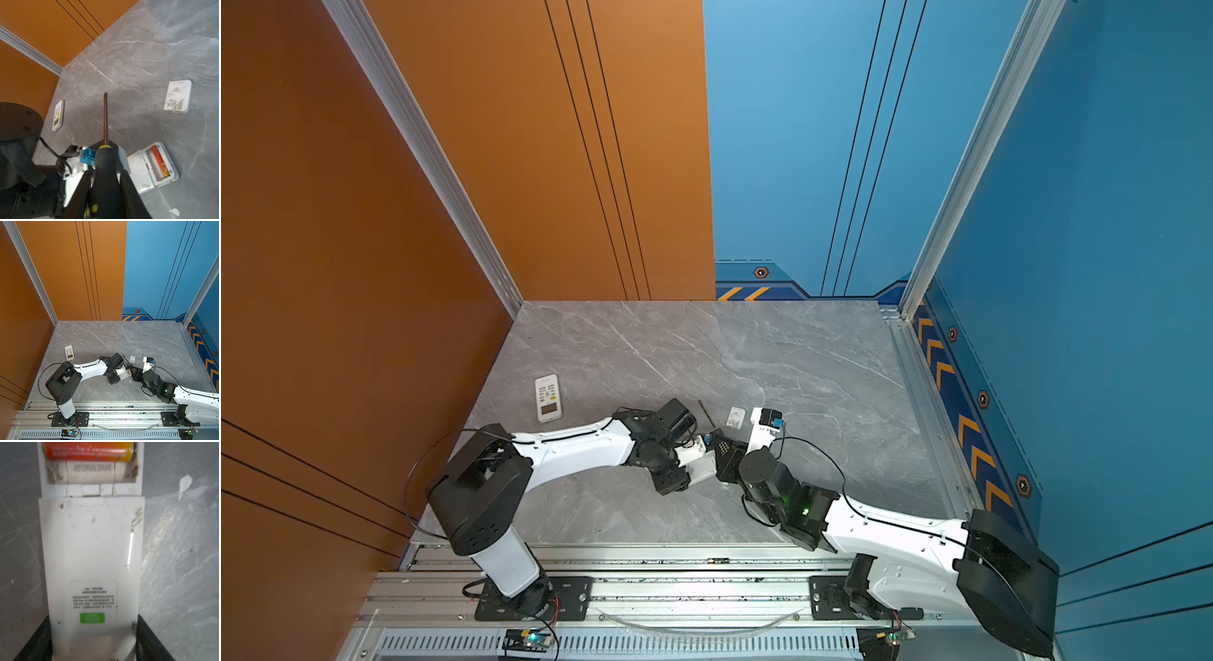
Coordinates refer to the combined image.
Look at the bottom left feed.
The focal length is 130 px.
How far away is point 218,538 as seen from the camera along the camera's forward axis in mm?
96

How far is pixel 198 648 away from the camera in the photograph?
116mm

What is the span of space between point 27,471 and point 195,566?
0.404ft

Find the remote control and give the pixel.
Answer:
(89, 552)

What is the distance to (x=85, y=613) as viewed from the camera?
8.0 cm

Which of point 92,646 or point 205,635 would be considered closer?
point 92,646

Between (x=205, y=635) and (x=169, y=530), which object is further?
(x=205, y=635)

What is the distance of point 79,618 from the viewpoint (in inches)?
3.16

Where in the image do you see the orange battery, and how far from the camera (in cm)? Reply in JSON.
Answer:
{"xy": [87, 449], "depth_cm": 6.2}

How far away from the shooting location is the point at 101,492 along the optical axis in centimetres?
6.8

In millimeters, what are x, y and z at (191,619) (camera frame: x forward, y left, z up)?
(109, -60, -47)

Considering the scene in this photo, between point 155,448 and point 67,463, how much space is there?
5.2 cm

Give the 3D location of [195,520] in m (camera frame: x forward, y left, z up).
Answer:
(0.092, -0.054, 0.019)

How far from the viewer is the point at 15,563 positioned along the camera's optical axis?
0.281 ft

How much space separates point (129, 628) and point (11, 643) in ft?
0.307

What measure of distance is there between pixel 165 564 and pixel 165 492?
0.044 m

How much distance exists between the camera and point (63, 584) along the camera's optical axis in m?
0.075

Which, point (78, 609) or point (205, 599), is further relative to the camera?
point (205, 599)

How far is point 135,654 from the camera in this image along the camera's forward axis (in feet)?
0.294
